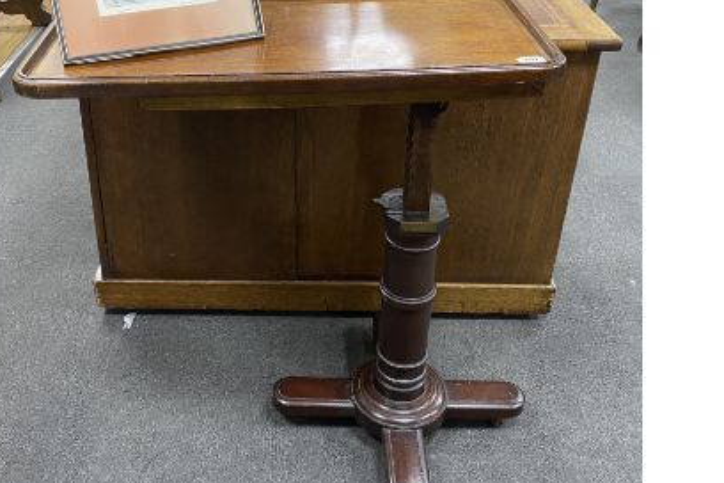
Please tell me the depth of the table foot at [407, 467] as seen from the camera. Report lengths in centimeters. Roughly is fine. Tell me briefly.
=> From the viewpoint of this photo, the table foot at [407, 467] is 191 cm away.
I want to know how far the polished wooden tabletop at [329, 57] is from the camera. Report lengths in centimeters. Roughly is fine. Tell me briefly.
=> The distance between the lens and the polished wooden tabletop at [329, 57] is 154 cm.
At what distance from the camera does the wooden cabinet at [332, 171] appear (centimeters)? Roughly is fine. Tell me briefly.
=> The z-distance from the camera to the wooden cabinet at [332, 171] is 215 cm.
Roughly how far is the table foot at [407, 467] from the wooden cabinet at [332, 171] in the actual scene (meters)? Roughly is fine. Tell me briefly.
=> Between the table foot at [407, 467] and the wooden cabinet at [332, 171], the distance is 0.60 m.
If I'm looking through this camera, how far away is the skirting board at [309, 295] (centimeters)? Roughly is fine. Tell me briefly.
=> The distance between the lens and the skirting board at [309, 295] is 232 cm.
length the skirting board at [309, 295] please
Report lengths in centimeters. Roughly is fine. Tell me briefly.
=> The maximum extent of the skirting board at [309, 295] is roughly 98 cm.
